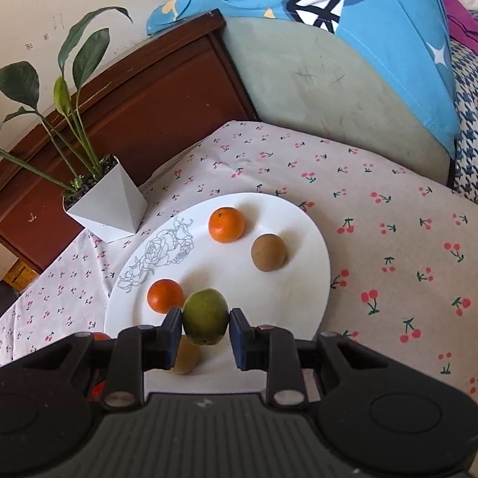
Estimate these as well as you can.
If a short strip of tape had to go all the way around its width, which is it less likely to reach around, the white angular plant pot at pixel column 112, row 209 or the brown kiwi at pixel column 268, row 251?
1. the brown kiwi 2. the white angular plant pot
2
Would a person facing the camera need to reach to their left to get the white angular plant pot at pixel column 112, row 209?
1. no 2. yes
1
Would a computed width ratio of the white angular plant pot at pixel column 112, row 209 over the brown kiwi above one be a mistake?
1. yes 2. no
2
